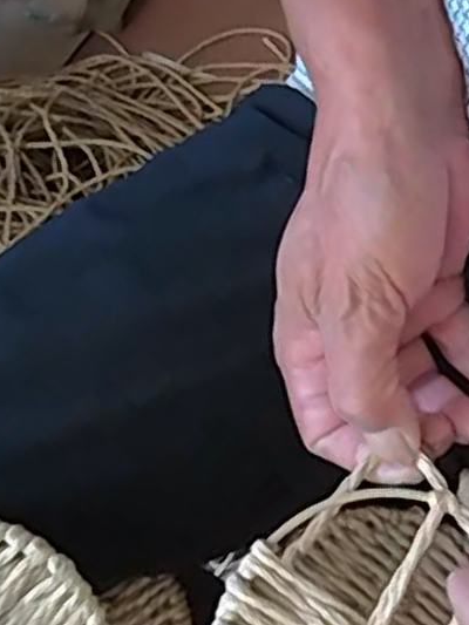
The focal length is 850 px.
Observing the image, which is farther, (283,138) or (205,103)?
(205,103)

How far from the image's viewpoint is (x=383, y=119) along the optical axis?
28.3 centimetres

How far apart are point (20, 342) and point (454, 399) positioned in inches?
6.57

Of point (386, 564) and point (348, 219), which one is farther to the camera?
point (386, 564)

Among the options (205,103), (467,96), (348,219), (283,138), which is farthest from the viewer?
(205,103)

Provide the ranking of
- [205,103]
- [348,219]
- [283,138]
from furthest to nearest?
1. [205,103]
2. [283,138]
3. [348,219]

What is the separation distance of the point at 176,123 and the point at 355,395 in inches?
24.65

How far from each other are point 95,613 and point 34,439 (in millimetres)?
62

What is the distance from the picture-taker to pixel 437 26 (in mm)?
310

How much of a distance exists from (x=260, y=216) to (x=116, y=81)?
59.5 centimetres

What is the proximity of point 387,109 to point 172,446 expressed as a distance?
0.154 meters

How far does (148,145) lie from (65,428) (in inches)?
22.66

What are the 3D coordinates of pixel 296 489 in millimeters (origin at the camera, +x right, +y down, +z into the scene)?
(28, 78, 388)

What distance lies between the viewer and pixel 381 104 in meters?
0.284

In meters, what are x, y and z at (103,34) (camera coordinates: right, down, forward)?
(-0.147, -0.312, 0.931)

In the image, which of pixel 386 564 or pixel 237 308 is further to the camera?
pixel 386 564

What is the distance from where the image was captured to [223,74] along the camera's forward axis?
2.957 ft

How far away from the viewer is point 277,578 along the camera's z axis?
286 mm

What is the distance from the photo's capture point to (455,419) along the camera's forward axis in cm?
32.4

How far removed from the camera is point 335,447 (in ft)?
1.093

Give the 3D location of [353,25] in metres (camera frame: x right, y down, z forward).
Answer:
(0.042, -0.102, 0.293)

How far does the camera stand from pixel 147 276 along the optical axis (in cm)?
33.5

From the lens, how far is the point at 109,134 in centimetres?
83.1
